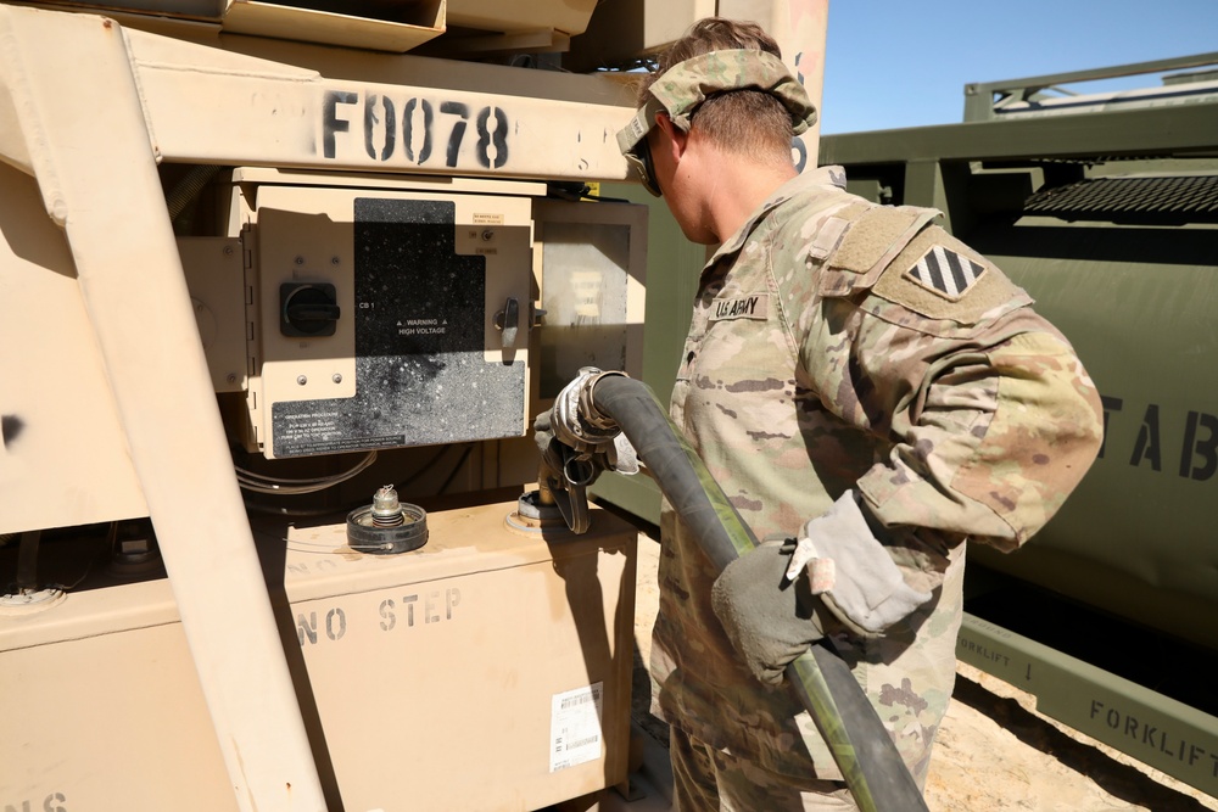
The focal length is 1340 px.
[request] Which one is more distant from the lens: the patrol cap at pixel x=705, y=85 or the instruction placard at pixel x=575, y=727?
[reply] The instruction placard.
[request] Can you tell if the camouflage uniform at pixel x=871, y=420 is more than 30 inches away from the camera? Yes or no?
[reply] Yes.
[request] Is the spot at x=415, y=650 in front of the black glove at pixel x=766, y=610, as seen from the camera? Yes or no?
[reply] No.
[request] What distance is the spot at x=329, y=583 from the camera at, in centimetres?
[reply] 172.9 centimetres.
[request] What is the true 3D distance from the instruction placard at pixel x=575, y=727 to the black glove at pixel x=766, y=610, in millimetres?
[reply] 731 millimetres.
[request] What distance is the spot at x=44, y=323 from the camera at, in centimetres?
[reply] 149.3 centimetres.
